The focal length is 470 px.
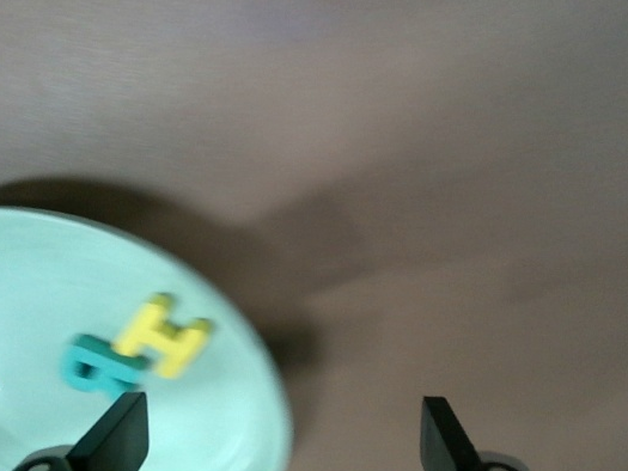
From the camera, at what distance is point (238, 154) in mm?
177

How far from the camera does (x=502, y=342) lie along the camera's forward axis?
0.699ft

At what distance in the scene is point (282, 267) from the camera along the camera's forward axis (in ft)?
0.644

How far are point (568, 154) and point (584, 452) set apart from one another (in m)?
0.167

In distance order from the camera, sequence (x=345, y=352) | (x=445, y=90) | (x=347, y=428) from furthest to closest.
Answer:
(x=347, y=428), (x=345, y=352), (x=445, y=90)

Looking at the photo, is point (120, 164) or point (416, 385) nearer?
point (120, 164)

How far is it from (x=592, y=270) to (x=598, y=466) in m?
0.126

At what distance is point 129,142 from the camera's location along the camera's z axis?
6.88 inches

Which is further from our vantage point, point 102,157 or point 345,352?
point 345,352

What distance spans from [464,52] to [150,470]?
9.64 inches

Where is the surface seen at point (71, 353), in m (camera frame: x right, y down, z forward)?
(-0.107, 0.052, 0.201)

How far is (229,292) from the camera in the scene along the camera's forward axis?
0.659 feet

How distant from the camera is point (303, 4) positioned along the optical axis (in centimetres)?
15.6

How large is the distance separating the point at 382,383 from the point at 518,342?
0.066 meters

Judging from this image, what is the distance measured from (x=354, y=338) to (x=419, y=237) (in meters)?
0.057

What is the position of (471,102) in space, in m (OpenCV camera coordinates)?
(0.057, -0.049, 0.169)

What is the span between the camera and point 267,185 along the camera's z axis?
0.597ft

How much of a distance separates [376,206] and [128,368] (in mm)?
130

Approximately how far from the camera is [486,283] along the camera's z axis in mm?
200

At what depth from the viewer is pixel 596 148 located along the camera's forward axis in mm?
176

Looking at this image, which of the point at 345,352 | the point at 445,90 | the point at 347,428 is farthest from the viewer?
the point at 347,428

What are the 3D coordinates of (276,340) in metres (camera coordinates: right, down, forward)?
(-0.017, 0.048, 0.211)
